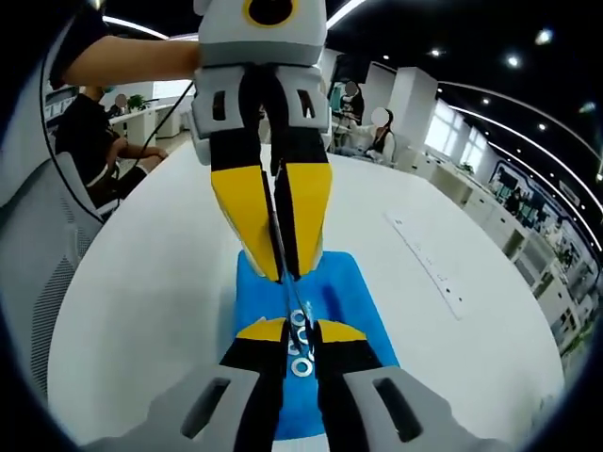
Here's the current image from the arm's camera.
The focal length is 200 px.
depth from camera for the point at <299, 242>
3.1in
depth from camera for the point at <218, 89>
3.2in
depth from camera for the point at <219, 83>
3.3in
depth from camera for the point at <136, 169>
23.9in
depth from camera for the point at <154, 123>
92.0in
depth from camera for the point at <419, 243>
14.9in
